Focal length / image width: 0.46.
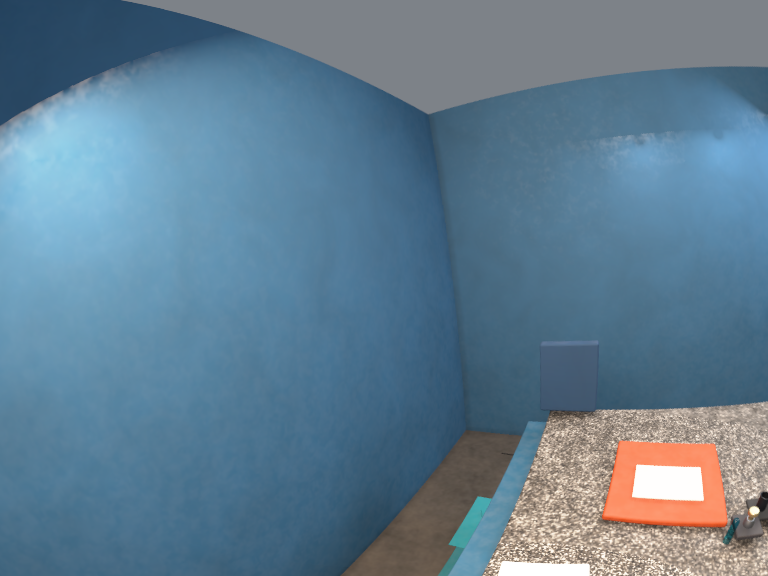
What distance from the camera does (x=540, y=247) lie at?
2.27m

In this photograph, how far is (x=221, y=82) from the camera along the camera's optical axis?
1075 millimetres

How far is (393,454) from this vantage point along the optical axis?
1889 mm

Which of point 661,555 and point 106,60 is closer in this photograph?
point 661,555

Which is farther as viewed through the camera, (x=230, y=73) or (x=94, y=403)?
(x=230, y=73)

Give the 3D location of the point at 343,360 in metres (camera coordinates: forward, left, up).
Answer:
(1.593, 0.184, -0.330)

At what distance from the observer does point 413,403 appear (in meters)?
2.10

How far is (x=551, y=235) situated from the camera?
2.21 m

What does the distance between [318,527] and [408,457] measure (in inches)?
31.84

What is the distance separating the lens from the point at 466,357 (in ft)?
8.92

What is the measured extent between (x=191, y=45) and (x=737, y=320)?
10.775ft

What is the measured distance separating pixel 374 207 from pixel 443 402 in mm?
1468

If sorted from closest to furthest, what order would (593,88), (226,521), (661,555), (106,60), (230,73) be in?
(661,555) → (106,60) → (226,521) → (230,73) → (593,88)

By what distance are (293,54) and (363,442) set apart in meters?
1.91

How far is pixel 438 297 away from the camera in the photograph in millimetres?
2451

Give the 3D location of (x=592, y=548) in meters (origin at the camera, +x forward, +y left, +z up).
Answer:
(0.646, -0.549, -0.685)

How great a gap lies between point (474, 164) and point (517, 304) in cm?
105.5

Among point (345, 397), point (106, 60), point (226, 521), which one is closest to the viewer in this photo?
point (106, 60)

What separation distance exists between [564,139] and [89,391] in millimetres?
2718

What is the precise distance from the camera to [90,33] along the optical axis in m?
0.63

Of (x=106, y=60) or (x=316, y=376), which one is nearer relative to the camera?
(x=106, y=60)

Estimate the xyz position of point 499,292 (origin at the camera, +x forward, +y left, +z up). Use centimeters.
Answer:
(248.8, -83.6, -3.3)

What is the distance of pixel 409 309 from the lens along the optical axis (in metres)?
2.11
